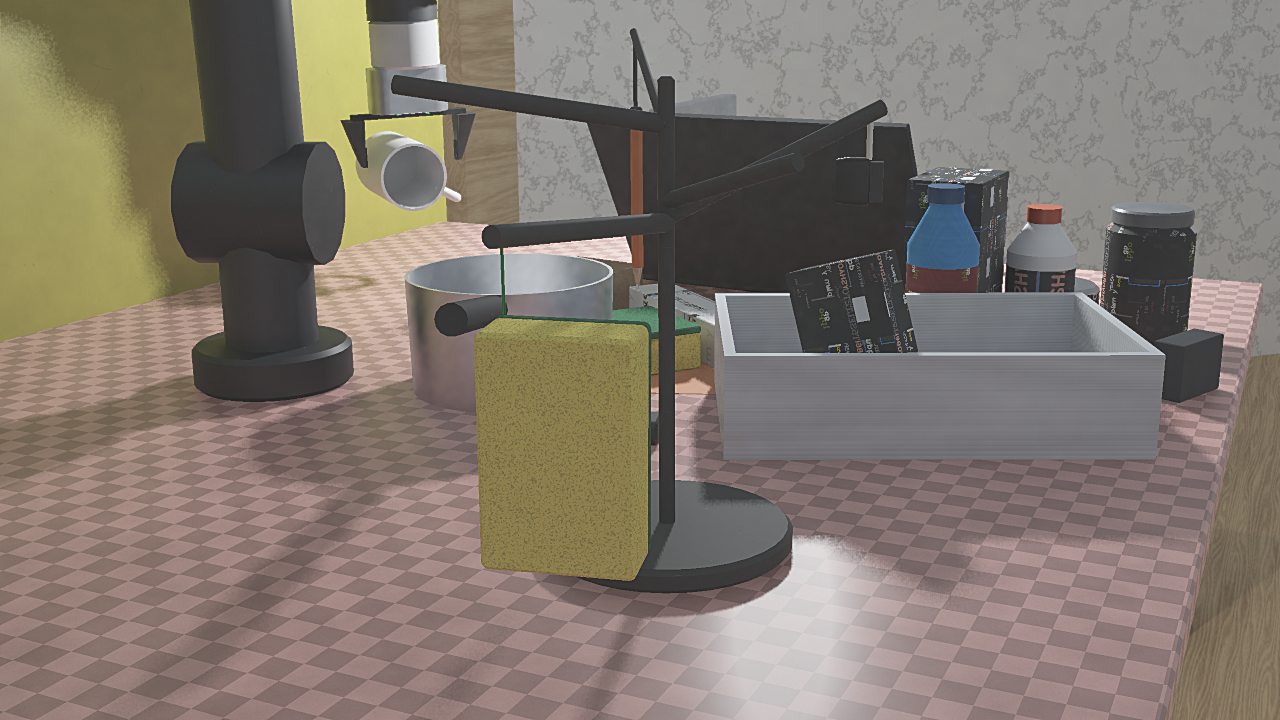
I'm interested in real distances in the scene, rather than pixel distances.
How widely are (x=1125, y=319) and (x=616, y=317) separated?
1.510 ft

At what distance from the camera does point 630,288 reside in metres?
1.35

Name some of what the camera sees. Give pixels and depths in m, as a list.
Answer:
- box (1190, 363): 1.102 m
- sponge (564, 445): 0.631 m

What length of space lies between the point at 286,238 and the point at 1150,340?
2.487 ft

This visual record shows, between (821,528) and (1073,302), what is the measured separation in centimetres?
40.3

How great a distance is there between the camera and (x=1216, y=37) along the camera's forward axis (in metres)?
4.48

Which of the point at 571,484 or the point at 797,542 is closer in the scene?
the point at 571,484

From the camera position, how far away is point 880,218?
4.458ft

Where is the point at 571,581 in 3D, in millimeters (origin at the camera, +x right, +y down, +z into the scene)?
(-38, 124, 784)

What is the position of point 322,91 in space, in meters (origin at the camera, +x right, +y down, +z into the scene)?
(-0.388, -0.328, 1.712)

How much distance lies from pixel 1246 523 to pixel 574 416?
313.7 cm

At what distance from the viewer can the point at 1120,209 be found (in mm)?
1259

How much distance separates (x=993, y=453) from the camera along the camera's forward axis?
3.198 feet

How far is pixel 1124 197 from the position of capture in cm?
450.9

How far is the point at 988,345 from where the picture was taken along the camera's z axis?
1152 mm

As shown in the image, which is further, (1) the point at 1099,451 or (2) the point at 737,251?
(2) the point at 737,251

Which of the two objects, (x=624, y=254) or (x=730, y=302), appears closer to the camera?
(x=730, y=302)

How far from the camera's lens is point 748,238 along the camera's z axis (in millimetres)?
1460
